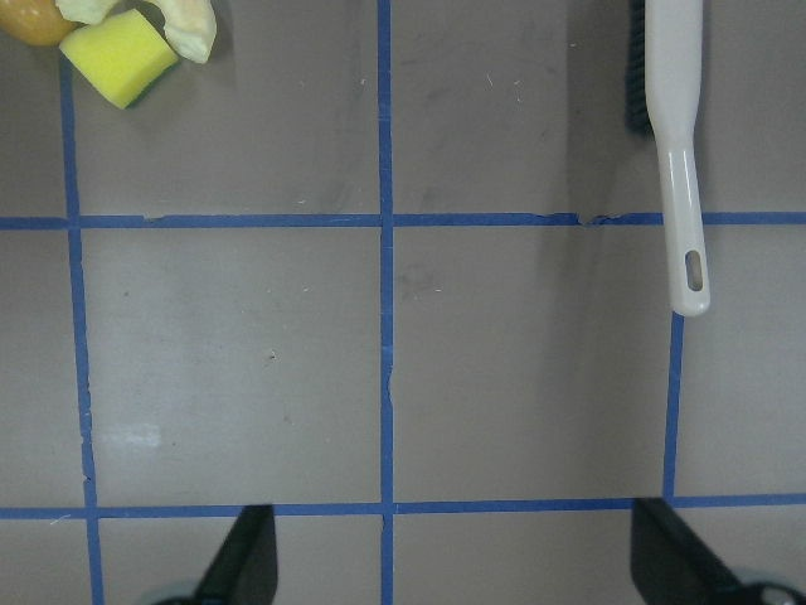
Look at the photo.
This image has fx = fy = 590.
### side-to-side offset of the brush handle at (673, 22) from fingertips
right by 169 mm

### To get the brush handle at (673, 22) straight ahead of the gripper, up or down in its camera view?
up

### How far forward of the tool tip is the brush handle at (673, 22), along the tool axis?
266 mm

